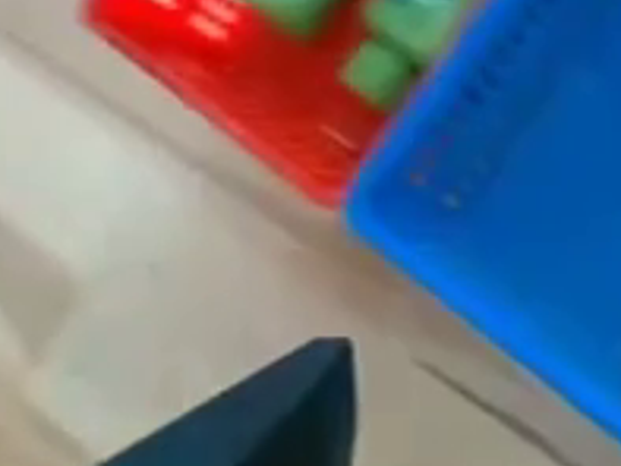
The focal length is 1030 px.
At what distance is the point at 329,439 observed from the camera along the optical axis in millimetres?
98

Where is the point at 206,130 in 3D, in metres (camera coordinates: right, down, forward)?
(-0.034, -0.036, 0.378)

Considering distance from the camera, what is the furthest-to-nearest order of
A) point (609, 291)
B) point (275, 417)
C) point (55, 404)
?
point (55, 404), point (609, 291), point (275, 417)

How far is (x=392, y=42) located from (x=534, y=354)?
0.119m

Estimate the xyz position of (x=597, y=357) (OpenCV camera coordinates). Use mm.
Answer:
(79, 35, 275)

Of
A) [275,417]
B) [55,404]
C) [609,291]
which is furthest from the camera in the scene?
[55,404]

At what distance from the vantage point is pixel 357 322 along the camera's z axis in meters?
0.338

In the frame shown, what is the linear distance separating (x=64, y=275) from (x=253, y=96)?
0.336 feet

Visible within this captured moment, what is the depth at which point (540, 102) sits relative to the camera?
0.310 m

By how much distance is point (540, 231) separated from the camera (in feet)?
1.023

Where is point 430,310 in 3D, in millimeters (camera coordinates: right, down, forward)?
(39, 24, 328)

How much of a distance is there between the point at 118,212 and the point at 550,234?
158 mm

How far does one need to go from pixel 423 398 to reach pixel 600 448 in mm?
58

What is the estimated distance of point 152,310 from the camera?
373 mm

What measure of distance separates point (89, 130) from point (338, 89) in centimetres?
10.0

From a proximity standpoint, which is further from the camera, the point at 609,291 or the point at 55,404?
the point at 55,404

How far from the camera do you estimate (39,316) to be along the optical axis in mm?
394

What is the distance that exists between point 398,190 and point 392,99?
0.173 feet

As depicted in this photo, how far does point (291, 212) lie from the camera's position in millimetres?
356

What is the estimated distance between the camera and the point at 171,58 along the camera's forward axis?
1.119 ft

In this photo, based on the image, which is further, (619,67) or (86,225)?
(86,225)

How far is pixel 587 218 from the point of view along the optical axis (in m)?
0.307
